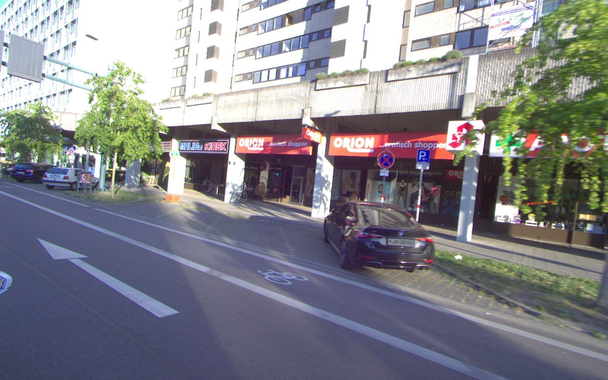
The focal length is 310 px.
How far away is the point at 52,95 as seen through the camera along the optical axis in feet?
139

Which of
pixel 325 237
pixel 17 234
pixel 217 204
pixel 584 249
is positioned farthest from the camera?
pixel 217 204

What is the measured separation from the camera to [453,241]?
41.5ft

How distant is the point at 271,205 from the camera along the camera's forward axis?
22.5 m

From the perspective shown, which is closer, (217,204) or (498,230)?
(498,230)

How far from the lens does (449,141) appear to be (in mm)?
11196

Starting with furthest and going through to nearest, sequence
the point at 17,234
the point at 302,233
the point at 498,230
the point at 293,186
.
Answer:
the point at 293,186, the point at 498,230, the point at 302,233, the point at 17,234

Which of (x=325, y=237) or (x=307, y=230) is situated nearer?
(x=325, y=237)

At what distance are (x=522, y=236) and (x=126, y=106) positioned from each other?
21776mm

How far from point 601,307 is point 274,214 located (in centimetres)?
1312

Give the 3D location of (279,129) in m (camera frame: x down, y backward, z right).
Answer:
(-4.54, -21.26, -1.78)

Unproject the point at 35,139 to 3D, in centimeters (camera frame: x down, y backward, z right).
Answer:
(-469, -2565, -2215)

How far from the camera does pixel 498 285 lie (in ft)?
21.6

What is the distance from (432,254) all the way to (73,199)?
17580 millimetres

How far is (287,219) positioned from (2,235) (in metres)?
10.1

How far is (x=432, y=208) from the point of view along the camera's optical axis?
19.5 m

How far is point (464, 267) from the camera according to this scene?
8079mm

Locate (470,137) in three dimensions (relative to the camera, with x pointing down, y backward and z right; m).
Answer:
(-1.20, -6.40, 3.38)

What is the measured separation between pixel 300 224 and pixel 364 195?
8609 mm

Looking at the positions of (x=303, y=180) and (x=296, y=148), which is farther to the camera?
(x=303, y=180)

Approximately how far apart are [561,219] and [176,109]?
24.5m

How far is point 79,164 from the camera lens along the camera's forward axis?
38531mm

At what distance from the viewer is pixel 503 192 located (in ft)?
55.0
